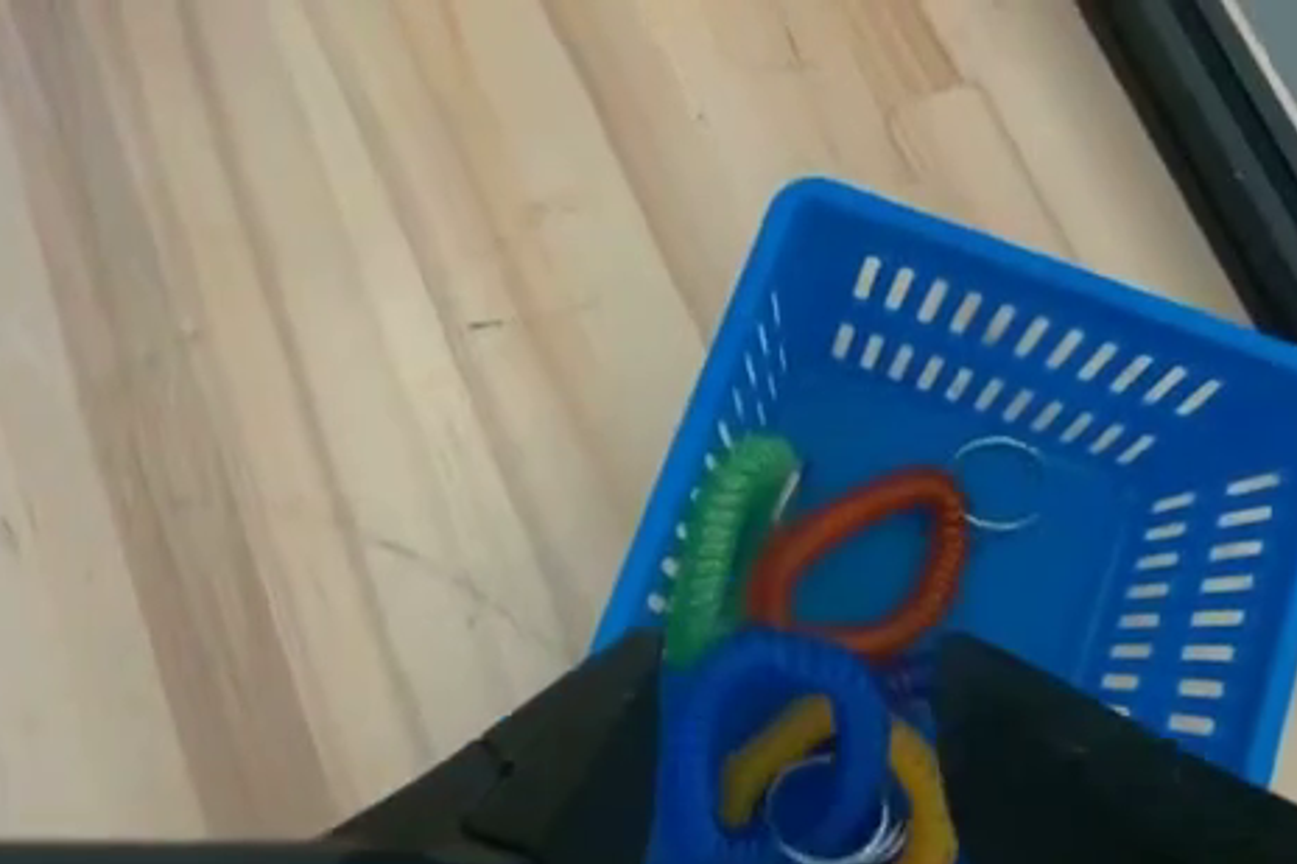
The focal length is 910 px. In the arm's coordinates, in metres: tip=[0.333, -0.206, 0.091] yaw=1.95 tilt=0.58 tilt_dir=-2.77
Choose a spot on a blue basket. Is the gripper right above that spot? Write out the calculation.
Blue basket: pixel (918, 339)
Where the gripper would land: (779, 680)
Gap right in the picture ~ 0.030 m
Gap up in the picture ~ 0.072 m
Picture right, in the arm's axes = (cos(yaw), sin(yaw)) = (cos(1.95), sin(1.95)) = (-0.370, 0.929)
Picture up, in the arm's axes = (-sin(yaw), cos(yaw)) = (-0.929, -0.370)
Move = gap right * picture right + gap up * picture up = 0.030 * (-0.370, 0.929) + 0.072 * (-0.929, -0.370) = (-0.078, 0.001) m
New position = tip + move = (0.333, -0.206) + (-0.078, 0.001) = (0.255, -0.205) m
Length of the move = sqrt((-0.078)**2 + 0.001**2) = 0.078 m
Lined up (within 0.02 m)? 0.078 >= 0.02, so no
